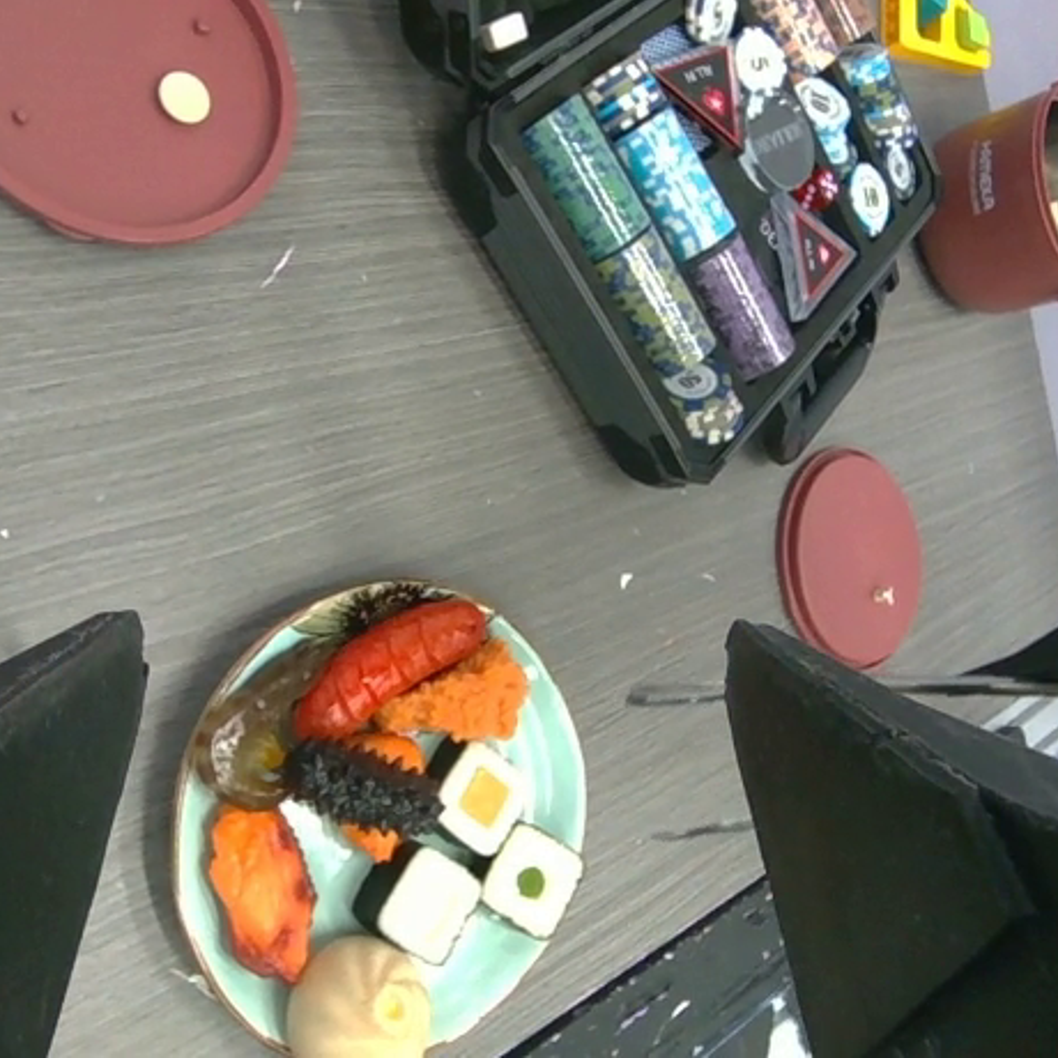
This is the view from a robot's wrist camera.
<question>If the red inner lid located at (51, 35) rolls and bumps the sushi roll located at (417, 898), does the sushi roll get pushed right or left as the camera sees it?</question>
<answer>right</answer>
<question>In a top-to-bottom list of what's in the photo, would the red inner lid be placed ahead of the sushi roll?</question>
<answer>yes</answer>
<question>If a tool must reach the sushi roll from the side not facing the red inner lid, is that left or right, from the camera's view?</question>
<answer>right</answer>
